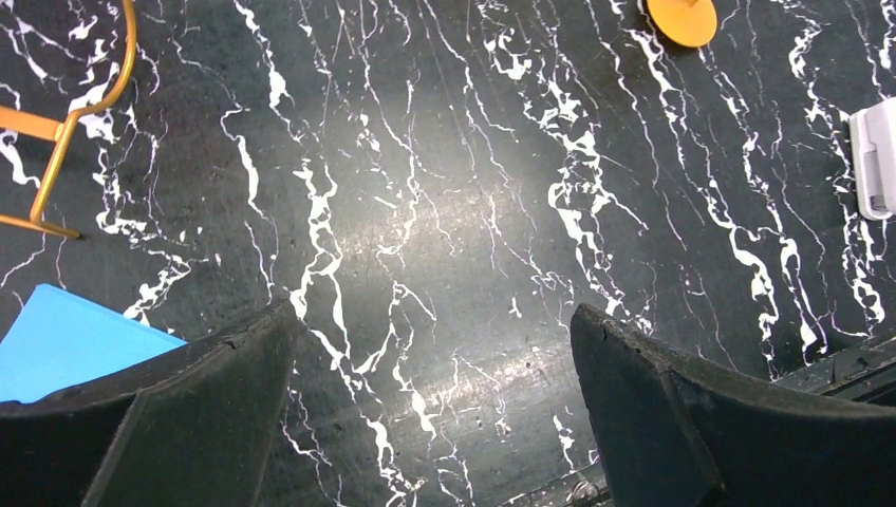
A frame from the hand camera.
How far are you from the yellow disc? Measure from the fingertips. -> 40.7 centimetres
